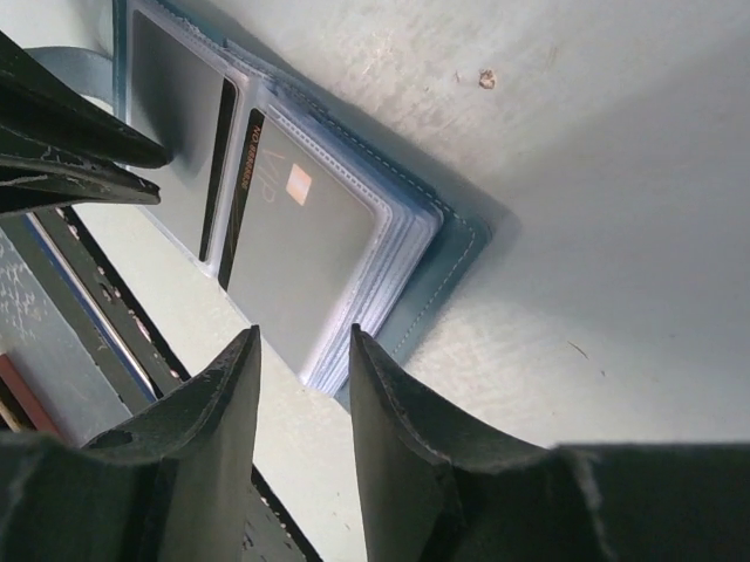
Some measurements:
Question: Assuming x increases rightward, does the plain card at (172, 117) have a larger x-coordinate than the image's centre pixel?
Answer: No

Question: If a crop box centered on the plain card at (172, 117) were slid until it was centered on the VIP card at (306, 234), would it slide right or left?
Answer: Right

